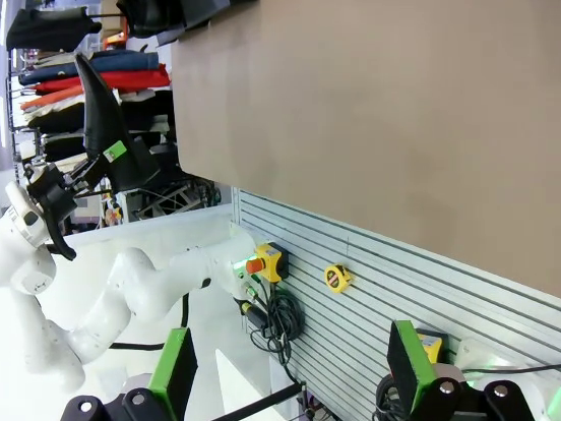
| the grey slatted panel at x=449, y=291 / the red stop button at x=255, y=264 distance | 51.2 centimetres |
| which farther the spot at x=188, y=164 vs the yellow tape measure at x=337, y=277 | the spot at x=188, y=164 |
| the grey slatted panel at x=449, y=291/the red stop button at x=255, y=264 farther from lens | the red stop button |
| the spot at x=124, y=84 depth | 165.7 centimetres |
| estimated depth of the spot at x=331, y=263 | 80.8 centimetres |
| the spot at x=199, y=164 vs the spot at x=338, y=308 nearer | the spot at x=338, y=308 |
